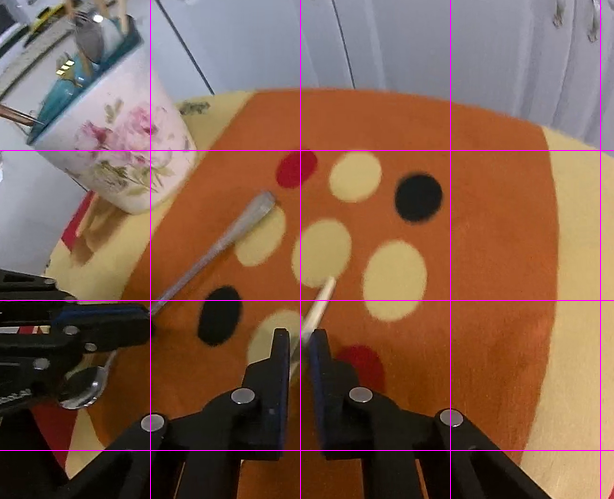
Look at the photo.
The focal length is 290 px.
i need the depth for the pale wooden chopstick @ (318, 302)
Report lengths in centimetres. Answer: 13.7
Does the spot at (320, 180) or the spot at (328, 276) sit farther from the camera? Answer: spot at (320, 180)
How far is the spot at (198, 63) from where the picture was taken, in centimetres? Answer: 67.7
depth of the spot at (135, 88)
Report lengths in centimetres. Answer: 14.5
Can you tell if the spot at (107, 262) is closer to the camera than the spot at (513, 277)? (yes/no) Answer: no
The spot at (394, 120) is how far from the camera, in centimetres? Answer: 19.0
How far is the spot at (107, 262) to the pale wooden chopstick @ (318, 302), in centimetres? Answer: 18.1
